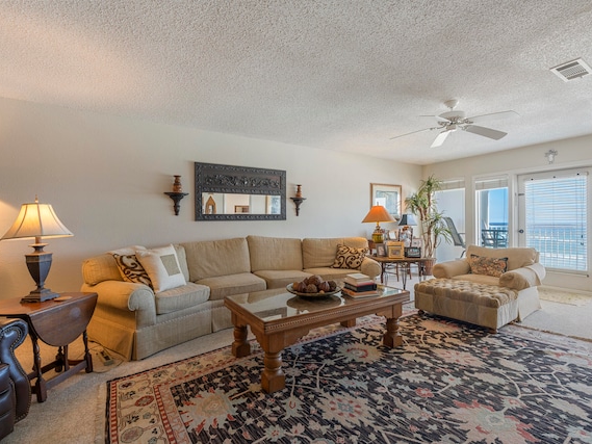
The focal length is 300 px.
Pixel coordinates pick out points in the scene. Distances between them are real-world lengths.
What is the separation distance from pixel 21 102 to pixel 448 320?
200 inches

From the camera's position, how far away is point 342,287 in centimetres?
281

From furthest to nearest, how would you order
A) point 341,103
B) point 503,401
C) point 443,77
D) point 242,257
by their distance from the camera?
point 242,257 → point 341,103 → point 443,77 → point 503,401

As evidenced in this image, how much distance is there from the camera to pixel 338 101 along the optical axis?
3.13 metres

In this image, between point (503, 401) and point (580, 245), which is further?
point (580, 245)

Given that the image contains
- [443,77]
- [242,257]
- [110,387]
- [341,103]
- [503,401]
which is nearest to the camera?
[503,401]

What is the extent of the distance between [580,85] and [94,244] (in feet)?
17.3

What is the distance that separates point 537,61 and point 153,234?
4272 millimetres

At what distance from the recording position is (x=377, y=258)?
4121mm

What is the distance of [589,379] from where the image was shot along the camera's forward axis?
2.03 m

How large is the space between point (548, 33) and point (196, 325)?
3683 millimetres

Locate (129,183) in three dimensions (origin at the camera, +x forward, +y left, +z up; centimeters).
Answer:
(372, 201, 47)

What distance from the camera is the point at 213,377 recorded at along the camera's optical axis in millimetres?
2206

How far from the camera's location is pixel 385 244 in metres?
4.24

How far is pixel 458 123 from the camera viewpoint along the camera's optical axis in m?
3.09

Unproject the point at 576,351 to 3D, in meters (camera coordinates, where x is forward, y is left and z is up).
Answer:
(2.43, -2.40, -1.11)

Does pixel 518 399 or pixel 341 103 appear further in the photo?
pixel 341 103

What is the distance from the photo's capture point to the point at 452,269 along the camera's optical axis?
385 cm

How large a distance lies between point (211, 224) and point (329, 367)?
2674 mm

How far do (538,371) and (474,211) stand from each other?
4.19m

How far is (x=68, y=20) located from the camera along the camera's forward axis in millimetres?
1908

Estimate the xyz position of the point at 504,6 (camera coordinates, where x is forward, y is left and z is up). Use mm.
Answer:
(1694, -1225, 1267)
